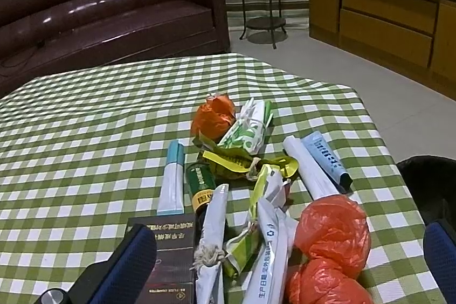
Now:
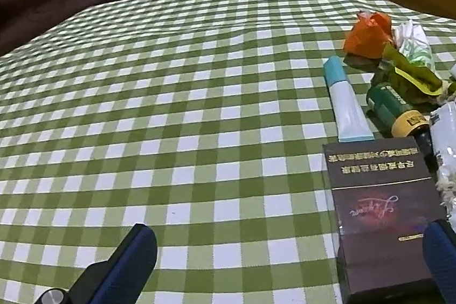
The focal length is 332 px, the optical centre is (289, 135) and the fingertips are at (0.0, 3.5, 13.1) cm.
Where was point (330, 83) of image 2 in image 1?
[166, 164]
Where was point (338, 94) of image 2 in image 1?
[166, 174]
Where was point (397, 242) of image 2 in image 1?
[148, 293]
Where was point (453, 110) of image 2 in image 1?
[224, 192]
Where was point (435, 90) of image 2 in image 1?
[248, 167]
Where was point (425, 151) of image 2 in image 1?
[198, 226]
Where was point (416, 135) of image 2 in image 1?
[201, 211]
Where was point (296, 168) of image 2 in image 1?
[122, 233]
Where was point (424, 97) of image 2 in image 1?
[237, 174]
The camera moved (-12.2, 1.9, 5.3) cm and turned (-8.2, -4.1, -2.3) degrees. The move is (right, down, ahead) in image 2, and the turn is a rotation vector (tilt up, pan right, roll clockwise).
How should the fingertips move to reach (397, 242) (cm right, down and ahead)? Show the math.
Match in image 1: (148, 293)
Lens distortion: too large to triangulate
Estimated depth ≈ 13.3 cm
Right of the camera ≈ 4.7 cm
Down from the camera ≈ 4.6 cm
From the fingertips = (right, down, depth) − fingertips = (4.7, 4.6, 13.3) − (0.0, 3.5, 13.1) = (4.7, 1.1, 0.2) cm
Would the fingertips close on that exact spot? maybe
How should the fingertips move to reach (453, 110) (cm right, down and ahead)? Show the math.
Match in image 1: (224, 192)
Lens distortion: too large to triangulate
Estimated depth ≈ 17.3 cm
Right of the camera ≈ 9.3 cm
Down from the camera ≈ -1.4 cm
From the fingertips = (right, down, depth) − fingertips = (9.3, -1.4, 17.3) − (0.0, 3.5, 13.1) = (9.3, -4.9, 4.2) cm
Would the fingertips close on that exact spot? no
